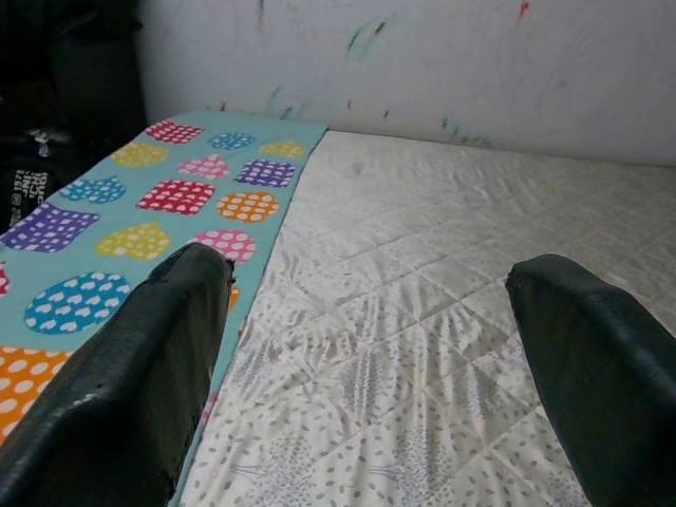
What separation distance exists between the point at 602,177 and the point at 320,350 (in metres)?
1.04

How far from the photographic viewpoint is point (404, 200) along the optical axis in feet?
3.25

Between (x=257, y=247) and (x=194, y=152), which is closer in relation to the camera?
(x=257, y=247)

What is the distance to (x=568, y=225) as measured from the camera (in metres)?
0.95

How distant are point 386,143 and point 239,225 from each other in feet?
2.07

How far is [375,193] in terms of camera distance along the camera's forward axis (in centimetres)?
100.6

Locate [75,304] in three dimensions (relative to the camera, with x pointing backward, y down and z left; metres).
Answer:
(-0.630, 0.081, 0.387)

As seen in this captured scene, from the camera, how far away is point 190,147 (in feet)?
3.67

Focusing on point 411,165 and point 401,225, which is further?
point 411,165

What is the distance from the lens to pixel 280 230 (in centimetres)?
84.2

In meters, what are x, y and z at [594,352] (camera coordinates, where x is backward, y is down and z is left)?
(-0.072, 0.017, -0.042)

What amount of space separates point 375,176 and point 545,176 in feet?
1.60

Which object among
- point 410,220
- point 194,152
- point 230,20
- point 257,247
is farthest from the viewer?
point 230,20

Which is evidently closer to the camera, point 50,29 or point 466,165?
point 50,29

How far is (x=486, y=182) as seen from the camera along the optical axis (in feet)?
3.67

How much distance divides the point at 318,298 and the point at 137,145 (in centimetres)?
71.8

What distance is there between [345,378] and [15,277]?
0.54 meters

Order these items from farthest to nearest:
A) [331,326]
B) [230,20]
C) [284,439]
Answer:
[230,20]
[331,326]
[284,439]

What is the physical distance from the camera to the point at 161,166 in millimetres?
1020

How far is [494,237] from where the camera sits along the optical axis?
34.69 inches

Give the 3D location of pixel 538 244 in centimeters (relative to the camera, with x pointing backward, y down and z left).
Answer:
(-87.2, -1.0, -40.3)

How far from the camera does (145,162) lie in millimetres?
1026

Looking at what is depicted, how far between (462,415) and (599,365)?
49.5 cm
